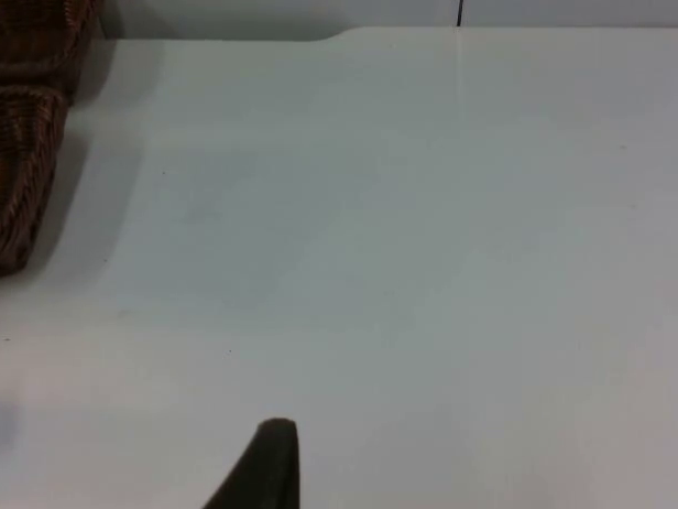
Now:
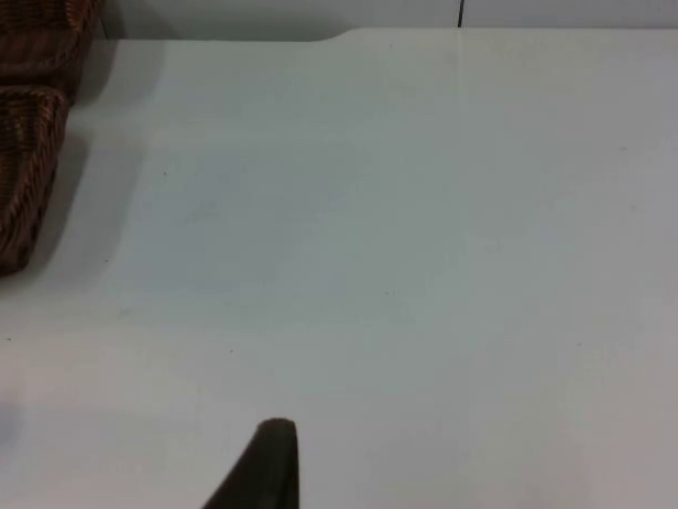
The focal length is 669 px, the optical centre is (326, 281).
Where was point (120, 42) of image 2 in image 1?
[119, 42]
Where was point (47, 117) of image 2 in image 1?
[46, 117]
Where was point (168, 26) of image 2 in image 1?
[167, 26]
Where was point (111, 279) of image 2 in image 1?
[110, 279]
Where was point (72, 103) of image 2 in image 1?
[70, 103]
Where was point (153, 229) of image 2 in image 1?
[152, 229]
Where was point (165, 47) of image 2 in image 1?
[164, 47]
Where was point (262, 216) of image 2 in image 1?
[261, 216]
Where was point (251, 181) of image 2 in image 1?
[250, 180]
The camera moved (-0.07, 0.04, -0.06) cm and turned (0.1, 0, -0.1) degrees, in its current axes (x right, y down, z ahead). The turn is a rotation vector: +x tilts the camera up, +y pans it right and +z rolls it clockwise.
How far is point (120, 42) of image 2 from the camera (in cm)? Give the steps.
In image 1: (119, 42)
Lens distortion: small
Without the rotation = (119, 42) rotated by (-0.1, 0, 0.1) degrees = (120, 43)
Parallax in y = 43 - 42 = 1 px, too small to triangulate
Depth by eye ~ 73.3 cm
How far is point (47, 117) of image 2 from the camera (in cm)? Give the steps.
In image 1: (46, 117)
Lens distortion: small
Without the rotation = (46, 117) rotated by (-0.1, 0, 0.1) degrees = (46, 118)
Parallax in x = 46 - 47 = -1 px, too small to triangulate
Depth by eye ~ 54.4 cm
